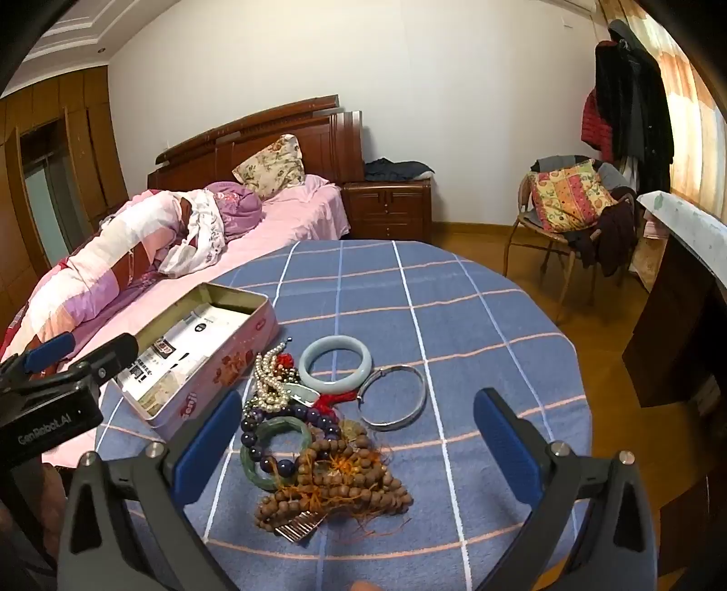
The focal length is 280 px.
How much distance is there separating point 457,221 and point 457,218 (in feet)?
0.070

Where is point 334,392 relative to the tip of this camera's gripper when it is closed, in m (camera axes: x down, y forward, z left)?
(0.038, 0.117, 0.019)

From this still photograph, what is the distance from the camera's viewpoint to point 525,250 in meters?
1.623

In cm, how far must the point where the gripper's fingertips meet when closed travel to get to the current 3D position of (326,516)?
10.9

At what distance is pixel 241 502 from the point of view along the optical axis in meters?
0.169

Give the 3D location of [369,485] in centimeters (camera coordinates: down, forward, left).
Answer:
(11.4, 15.6, -1.0)

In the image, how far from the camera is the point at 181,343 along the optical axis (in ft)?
1.086

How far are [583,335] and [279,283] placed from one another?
51.79 inches

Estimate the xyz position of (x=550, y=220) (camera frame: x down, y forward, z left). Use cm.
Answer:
(-40.5, 97.0, -87.6)

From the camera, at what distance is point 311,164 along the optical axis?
1610mm

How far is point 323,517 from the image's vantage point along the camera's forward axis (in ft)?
0.497

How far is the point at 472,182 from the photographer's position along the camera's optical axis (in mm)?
1709

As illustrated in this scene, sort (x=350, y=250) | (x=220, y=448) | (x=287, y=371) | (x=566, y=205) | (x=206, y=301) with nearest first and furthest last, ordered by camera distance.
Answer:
(x=220, y=448), (x=287, y=371), (x=206, y=301), (x=350, y=250), (x=566, y=205)

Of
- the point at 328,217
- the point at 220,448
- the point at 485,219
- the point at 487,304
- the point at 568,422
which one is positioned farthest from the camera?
the point at 485,219

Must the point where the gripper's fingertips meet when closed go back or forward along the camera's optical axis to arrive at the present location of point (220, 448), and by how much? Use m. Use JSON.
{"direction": "back", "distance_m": 0.049}

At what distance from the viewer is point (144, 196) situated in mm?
800

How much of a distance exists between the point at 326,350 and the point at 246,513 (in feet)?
0.616

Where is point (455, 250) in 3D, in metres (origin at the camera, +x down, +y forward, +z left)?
(-0.392, 1.709, -0.655)

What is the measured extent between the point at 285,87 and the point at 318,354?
2089 millimetres

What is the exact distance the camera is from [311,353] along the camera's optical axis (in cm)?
29.1

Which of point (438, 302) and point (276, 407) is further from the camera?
point (438, 302)

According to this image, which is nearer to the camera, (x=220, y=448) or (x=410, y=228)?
(x=220, y=448)

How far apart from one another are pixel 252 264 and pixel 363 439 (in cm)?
39.1

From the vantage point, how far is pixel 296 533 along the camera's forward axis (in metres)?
0.140

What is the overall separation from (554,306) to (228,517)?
149.9 cm

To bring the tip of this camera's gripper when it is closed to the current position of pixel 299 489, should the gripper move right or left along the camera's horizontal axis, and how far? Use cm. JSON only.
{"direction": "left", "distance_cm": 3.7}

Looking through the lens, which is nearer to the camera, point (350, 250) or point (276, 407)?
point (276, 407)
